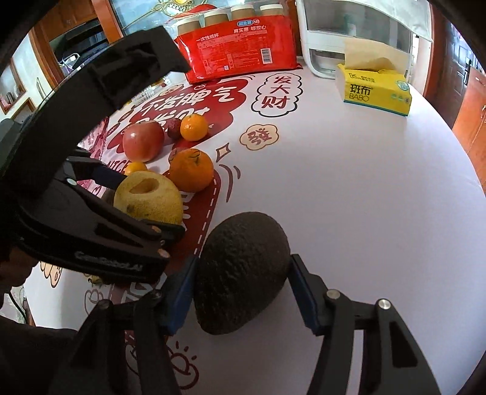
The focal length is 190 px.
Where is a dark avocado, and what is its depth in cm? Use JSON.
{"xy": [245, 255], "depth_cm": 9.0}
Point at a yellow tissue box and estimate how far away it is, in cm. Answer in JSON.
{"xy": [373, 94], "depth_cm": 20.3}
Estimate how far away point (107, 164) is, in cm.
28.7
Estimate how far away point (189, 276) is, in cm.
9.2
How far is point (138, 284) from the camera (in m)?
0.151
